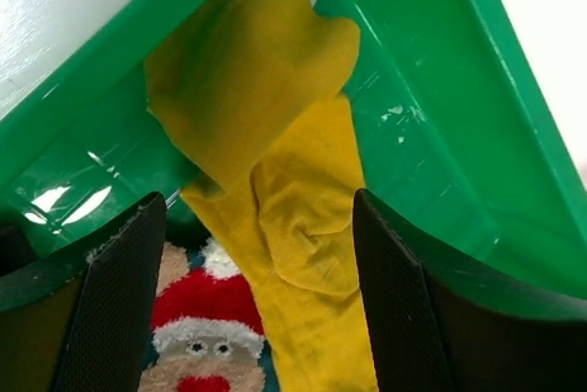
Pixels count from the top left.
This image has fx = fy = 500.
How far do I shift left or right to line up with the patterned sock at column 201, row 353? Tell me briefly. My estimate is 2.1 cm left.
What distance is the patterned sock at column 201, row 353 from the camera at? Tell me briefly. Roughly 19.5 cm.
